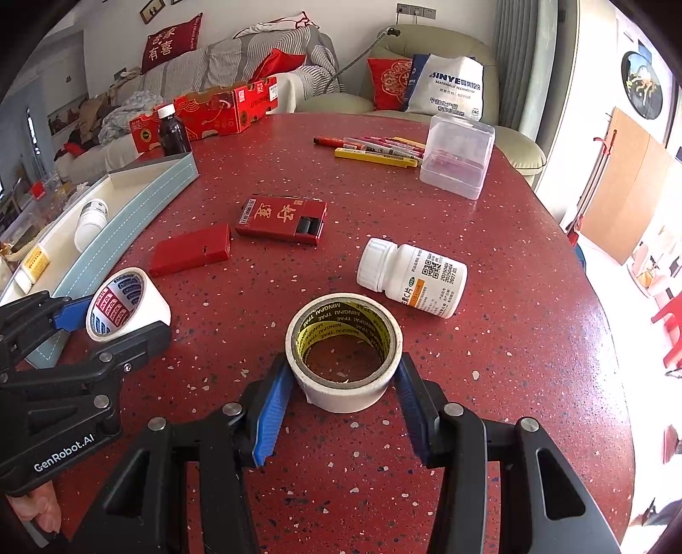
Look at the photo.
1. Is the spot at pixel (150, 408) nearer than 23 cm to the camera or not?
Yep
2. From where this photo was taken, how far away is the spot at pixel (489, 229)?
21.1 cm
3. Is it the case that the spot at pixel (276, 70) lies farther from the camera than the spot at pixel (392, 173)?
Yep
